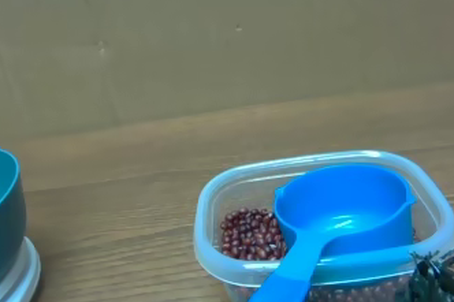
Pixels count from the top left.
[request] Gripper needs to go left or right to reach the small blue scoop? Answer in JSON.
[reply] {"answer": "right"}
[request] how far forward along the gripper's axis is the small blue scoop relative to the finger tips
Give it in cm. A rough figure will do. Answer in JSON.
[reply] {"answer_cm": 21}
